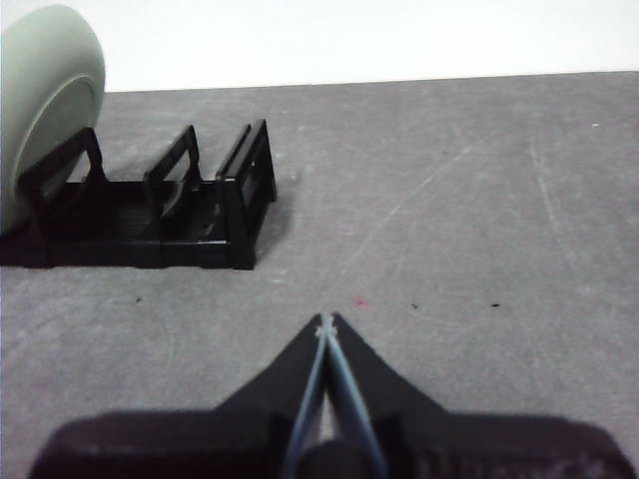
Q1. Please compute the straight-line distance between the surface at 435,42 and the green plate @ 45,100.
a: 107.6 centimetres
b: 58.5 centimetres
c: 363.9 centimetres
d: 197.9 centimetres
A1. b

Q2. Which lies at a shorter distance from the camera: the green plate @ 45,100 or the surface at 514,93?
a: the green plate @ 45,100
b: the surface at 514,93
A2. a

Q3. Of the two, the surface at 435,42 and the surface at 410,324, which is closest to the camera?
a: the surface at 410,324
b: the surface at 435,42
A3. a

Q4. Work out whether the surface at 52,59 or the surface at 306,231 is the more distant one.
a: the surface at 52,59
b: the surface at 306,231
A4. b

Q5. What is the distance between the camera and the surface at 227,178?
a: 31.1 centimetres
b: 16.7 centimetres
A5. a

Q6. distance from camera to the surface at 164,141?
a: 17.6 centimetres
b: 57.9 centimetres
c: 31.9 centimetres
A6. b

